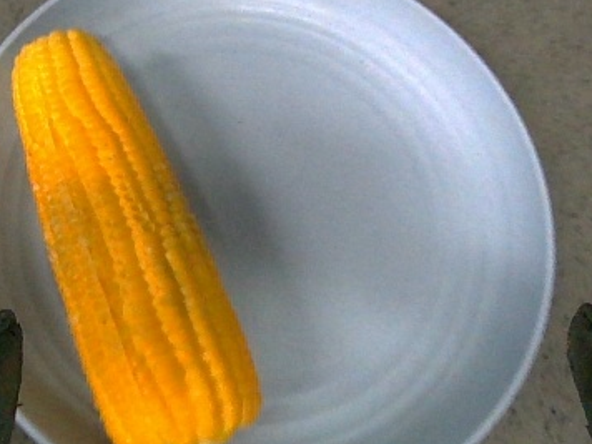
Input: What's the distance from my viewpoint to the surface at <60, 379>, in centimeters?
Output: 21.9 centimeters
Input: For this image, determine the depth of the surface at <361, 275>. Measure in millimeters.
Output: 263 millimeters
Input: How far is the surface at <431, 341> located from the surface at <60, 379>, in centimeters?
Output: 13.5 centimeters
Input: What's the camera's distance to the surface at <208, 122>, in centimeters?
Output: 27.1 centimeters
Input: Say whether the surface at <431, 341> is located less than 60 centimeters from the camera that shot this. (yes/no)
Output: yes
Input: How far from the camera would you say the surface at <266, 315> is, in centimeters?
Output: 24.9 centimeters
